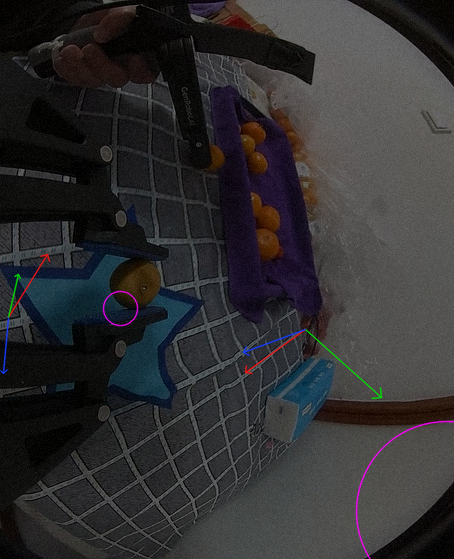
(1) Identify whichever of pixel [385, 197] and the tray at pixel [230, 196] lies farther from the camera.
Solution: pixel [385, 197]
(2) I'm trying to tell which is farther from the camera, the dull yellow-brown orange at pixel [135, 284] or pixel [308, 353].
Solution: pixel [308, 353]
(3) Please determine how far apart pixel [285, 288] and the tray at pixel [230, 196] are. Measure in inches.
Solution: 5.2 inches
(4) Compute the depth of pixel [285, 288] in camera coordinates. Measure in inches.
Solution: 10.3 inches
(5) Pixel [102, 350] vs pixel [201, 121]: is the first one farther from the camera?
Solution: no
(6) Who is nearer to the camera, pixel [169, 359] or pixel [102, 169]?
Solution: pixel [102, 169]
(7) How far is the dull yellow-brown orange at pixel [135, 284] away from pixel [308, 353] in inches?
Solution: 16.6 inches
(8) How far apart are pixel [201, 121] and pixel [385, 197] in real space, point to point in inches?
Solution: 21.1 inches
